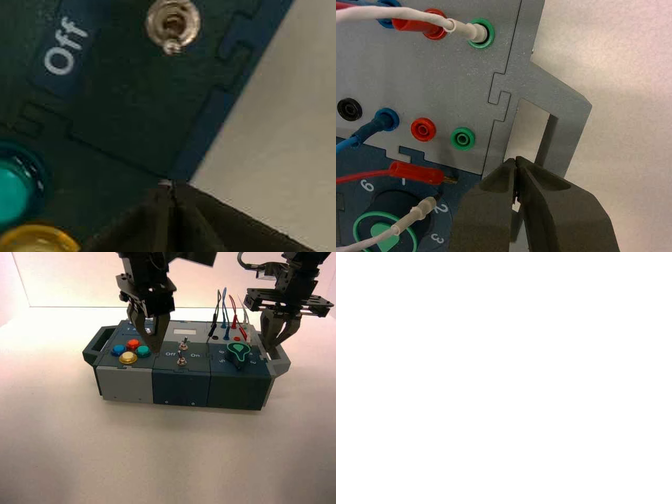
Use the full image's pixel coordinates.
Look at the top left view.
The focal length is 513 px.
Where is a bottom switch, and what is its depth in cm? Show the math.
Position in the image: (172, 23)
Opposite edges: (153, 42), (193, 2)
Size in the image = √((193 - 153)² + (42 - 2)²) = 57 px
Physical size ≈ 1.8 cm
Distance = focal length × physical size / size in the image = 513 × 1.8 / 57 = 16.2 cm
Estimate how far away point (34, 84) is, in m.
0.167
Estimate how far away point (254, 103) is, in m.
0.265
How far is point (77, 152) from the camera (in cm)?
17.5
